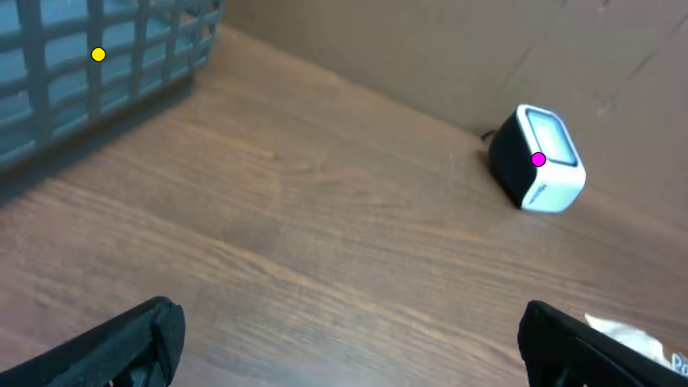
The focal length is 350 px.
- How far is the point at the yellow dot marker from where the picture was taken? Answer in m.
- 0.202 metres
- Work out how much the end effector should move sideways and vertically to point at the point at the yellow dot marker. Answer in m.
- left: 0.144 metres; up: 0.057 metres
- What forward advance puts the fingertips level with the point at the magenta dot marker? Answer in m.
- 0.323 metres
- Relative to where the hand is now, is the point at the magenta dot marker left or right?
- right
